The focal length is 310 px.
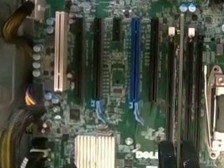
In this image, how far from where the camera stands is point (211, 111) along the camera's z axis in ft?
1.08

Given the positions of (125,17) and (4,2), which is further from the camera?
(125,17)

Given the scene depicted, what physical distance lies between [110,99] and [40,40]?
0.10 meters

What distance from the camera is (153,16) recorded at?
33.5 cm

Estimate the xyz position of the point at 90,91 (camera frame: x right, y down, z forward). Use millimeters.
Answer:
(-22, 8, 354)

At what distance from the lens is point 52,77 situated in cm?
35.9

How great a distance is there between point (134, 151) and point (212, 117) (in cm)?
9.3

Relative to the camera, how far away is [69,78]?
35.7 centimetres

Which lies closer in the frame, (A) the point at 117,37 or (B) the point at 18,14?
(B) the point at 18,14

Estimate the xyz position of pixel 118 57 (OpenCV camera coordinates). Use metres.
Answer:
(0.008, -0.030, 0.346)

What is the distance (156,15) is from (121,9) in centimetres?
3.9

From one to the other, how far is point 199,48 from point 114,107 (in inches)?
4.45

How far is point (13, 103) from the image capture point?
0.34m

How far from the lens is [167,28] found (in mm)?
333

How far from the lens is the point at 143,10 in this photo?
0.34 metres

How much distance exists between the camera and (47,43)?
354 mm

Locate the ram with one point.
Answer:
(182, 74)

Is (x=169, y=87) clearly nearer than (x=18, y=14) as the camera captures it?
No
